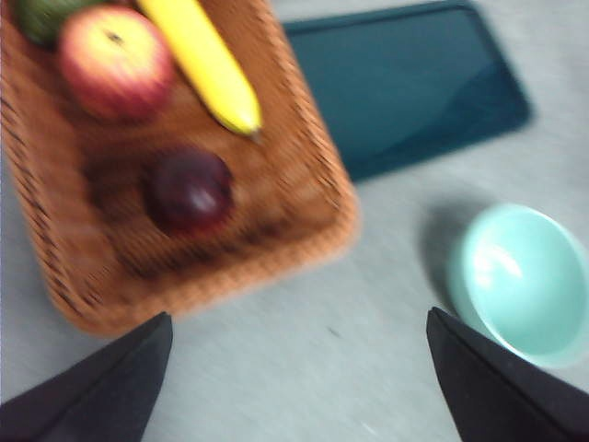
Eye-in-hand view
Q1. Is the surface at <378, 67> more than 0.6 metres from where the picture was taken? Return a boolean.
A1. False

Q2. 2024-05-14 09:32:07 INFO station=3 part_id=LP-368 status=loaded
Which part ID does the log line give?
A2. The log line gives the part ID as LP-368.

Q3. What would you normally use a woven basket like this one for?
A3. It's normally used for holding or carrying things such as fruit or bread.

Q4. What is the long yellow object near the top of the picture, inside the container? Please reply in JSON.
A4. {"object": "banana"}

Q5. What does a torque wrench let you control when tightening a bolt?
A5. It lets you control how much twisting force is applied to the bolt.

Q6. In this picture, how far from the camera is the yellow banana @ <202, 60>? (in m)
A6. 0.302

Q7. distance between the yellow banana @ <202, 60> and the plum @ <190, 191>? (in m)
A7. 0.108

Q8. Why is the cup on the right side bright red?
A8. The cup on the right isn't red; it's a pale mint green.

